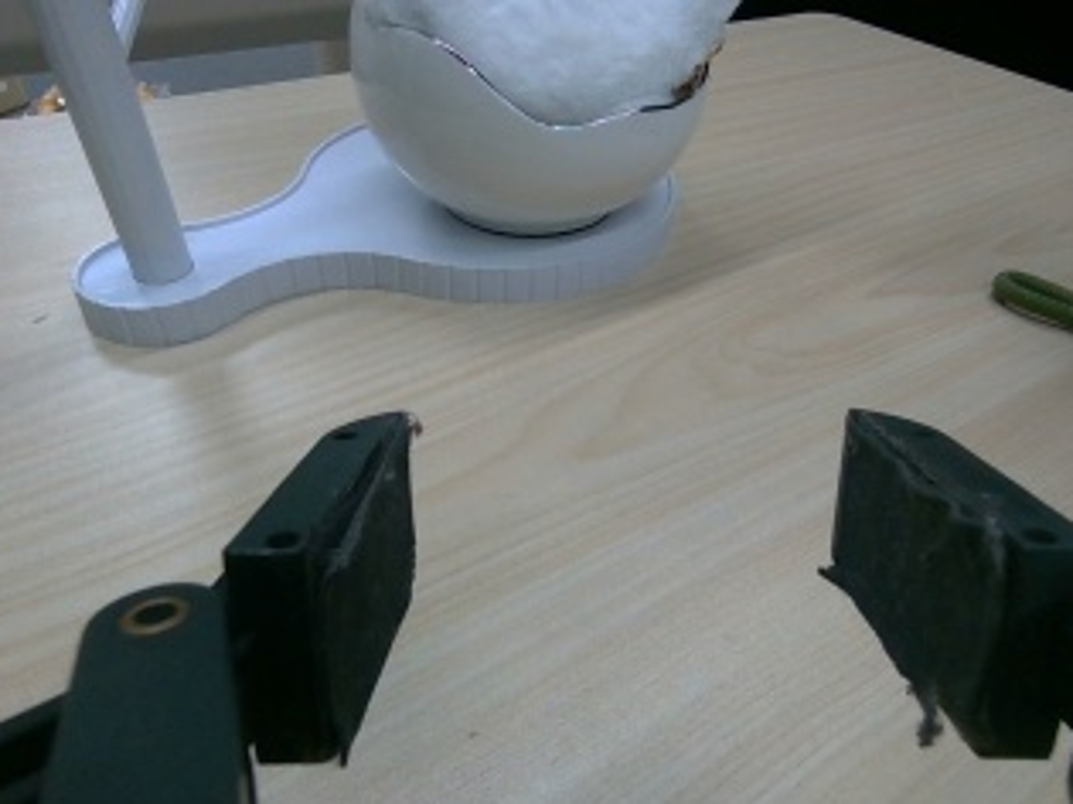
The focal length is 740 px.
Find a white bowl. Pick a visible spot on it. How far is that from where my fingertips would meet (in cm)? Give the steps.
Where the fingertips would meet: pixel (631, 458), depth ~ 11.4 cm
White bowl: pixel (529, 178), depth ~ 25.4 cm
Forward = object depth - fingertip depth = 25.4 - 11.4 = 14.0 cm
Right of the fingertips ~ -2.3 cm
Down from the fingertips ~ -8.7 cm
Straight-line distance = sqrt(forward**2 + right**2 + down**2) = sqrt(14.0**2 + (-2.3)**2 + (-8.7)**2) = 16.6 cm
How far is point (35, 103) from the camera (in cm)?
188.7
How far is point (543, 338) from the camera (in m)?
0.270
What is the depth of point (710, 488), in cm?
22.0
